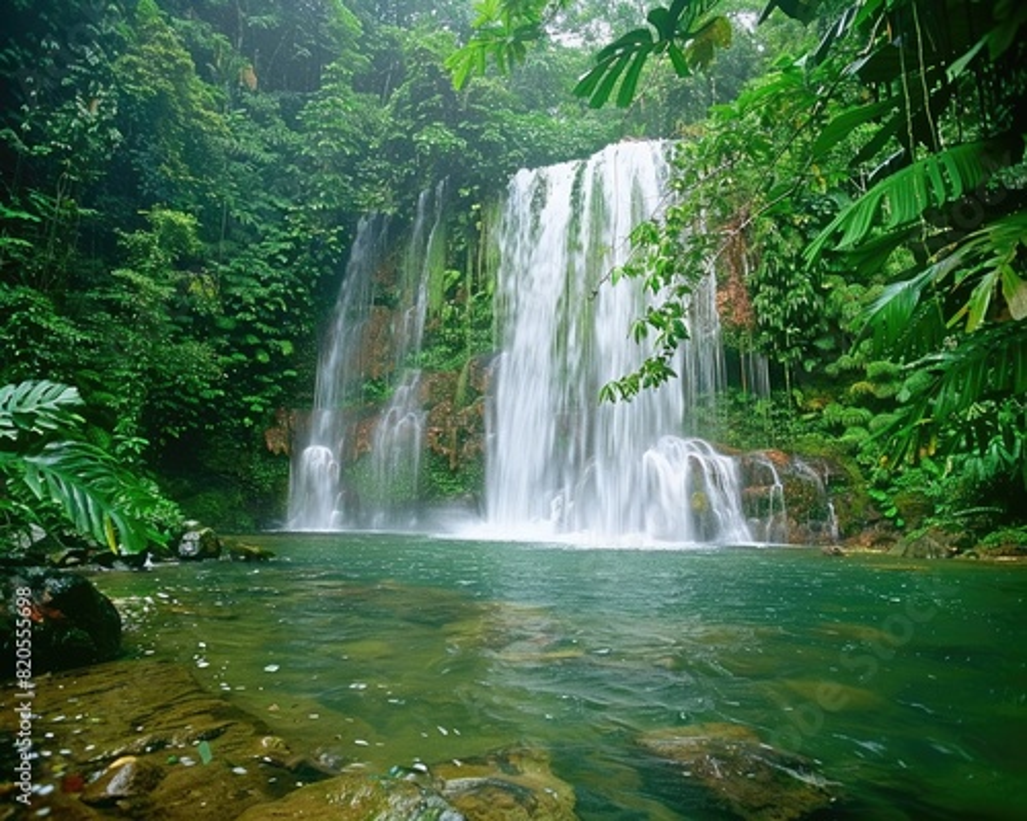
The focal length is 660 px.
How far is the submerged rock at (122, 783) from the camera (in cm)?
188.7
